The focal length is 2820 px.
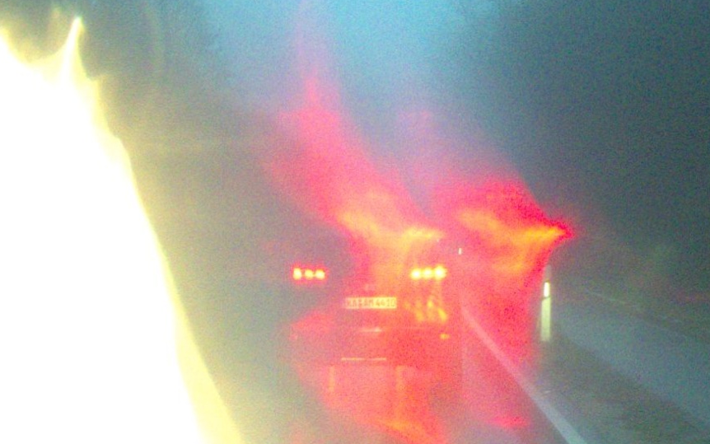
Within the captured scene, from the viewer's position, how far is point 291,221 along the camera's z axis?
25.5 meters

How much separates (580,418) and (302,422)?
3.56 metres

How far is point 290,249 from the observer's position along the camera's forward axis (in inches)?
1004

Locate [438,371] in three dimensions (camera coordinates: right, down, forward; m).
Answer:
(0.76, 1.35, 25.51)

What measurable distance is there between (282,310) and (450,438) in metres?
1.89

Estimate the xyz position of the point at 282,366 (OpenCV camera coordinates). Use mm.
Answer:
(-651, 1284, 25369)

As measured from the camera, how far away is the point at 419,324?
25350mm

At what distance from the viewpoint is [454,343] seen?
25459 millimetres

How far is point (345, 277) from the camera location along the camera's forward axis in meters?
25.5

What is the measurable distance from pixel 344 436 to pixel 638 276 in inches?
559

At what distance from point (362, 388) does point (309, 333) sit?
27.4 inches

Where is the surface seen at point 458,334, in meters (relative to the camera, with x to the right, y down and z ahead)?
(0.93, 1.01, 25.40)

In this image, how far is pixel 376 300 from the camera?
25.5m

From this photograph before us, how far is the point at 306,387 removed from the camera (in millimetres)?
25400

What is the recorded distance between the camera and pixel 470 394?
25459mm

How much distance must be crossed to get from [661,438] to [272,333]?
4.92 m

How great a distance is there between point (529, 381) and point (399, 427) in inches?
48.9

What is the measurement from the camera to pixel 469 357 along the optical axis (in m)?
25.5
